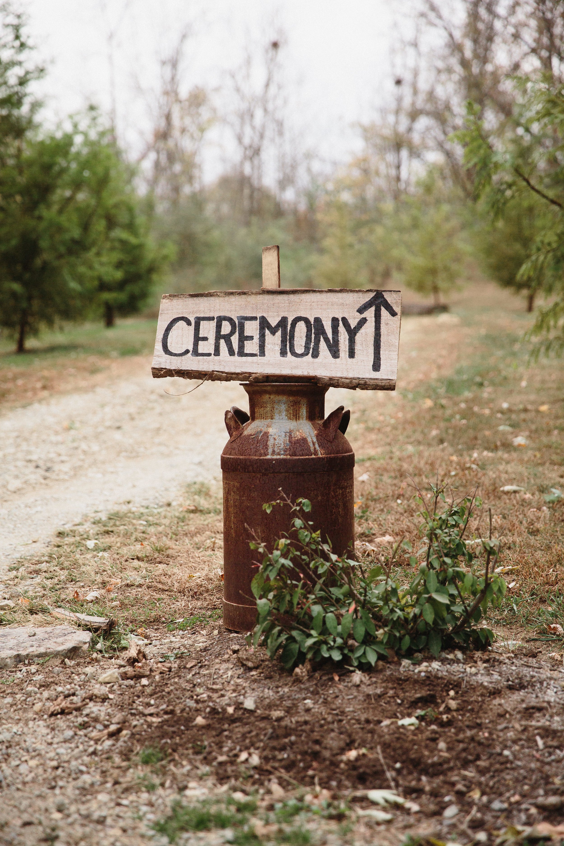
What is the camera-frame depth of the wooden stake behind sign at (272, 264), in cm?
297.9
